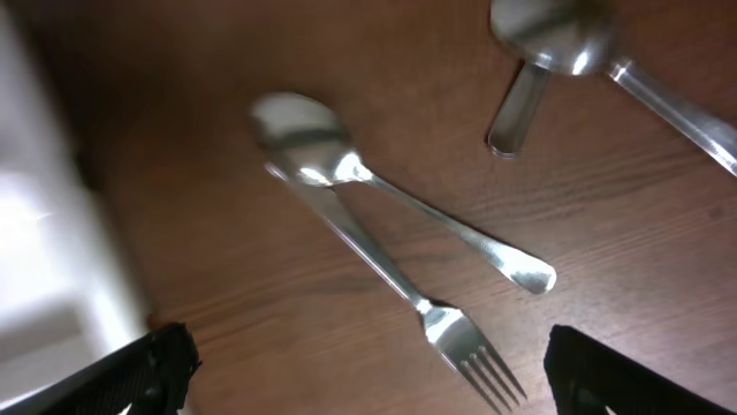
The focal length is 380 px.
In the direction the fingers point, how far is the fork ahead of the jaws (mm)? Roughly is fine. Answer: Still 93 millimeters.
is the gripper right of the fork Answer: nope
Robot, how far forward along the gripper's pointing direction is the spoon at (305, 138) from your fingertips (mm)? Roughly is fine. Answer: Roughly 129 millimeters ahead of the tips.
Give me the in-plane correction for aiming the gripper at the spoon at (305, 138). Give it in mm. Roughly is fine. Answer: 33 millimeters to the left and 20 millimeters up, roughly.
